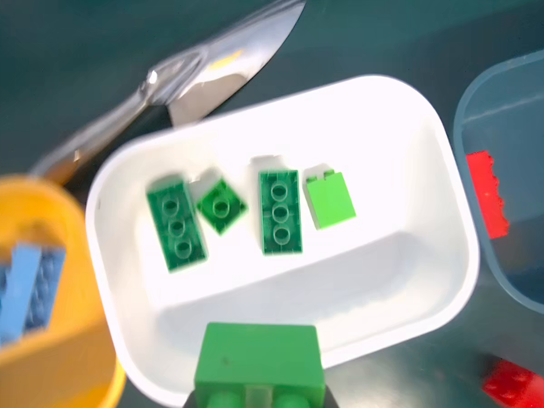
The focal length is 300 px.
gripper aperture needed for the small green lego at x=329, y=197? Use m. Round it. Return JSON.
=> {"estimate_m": 0.03}
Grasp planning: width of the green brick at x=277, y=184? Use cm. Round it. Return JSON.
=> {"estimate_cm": 3}
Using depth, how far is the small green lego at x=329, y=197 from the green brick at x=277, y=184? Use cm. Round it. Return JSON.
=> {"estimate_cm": 4}
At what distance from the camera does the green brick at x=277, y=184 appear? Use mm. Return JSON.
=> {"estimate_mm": 243}
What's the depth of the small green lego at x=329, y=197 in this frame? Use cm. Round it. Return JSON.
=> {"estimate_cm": 25}
